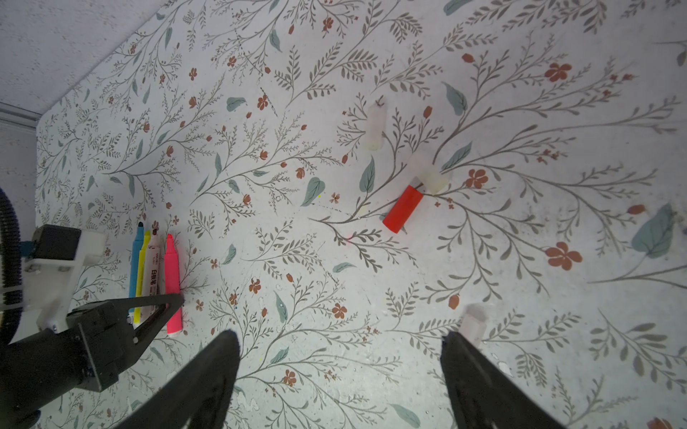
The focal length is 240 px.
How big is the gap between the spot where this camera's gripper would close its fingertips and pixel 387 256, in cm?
13.0

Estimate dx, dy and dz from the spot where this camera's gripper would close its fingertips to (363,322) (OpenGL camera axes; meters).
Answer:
(0.022, -0.047, -0.126)

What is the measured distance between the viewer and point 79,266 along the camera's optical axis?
0.235 m

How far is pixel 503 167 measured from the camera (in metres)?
0.187

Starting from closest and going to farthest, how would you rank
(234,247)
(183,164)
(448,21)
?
(448,21), (234,247), (183,164)

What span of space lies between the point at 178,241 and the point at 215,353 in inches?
12.09

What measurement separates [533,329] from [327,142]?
0.735 feet

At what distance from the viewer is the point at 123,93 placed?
0.410 metres

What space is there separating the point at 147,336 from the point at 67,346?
0.059m

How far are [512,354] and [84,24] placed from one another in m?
0.749

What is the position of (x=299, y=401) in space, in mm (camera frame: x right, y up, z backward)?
(-42, -181, -240)

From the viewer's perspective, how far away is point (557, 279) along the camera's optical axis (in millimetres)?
169

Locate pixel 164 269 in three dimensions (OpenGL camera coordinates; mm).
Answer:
(-247, -80, -335)

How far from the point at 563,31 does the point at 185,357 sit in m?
0.489

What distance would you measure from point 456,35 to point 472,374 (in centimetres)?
23.8

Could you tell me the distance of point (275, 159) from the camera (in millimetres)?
273

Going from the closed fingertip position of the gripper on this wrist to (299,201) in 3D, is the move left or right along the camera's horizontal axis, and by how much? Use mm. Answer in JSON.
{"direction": "left", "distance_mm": 44}

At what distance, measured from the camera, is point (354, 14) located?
0.812 ft

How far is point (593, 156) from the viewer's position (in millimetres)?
166

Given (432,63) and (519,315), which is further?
(432,63)

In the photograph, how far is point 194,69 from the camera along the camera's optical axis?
341mm

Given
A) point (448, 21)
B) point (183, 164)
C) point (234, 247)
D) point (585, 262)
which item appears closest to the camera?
point (585, 262)

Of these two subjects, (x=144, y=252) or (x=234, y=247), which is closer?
(x=234, y=247)

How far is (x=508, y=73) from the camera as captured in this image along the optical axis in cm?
19.0

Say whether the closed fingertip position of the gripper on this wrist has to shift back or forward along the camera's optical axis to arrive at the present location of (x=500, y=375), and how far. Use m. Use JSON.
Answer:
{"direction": "back", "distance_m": 0.024}

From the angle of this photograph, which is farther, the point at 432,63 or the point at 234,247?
the point at 234,247

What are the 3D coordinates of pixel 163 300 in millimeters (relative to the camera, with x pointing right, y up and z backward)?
(-210, -102, -283)
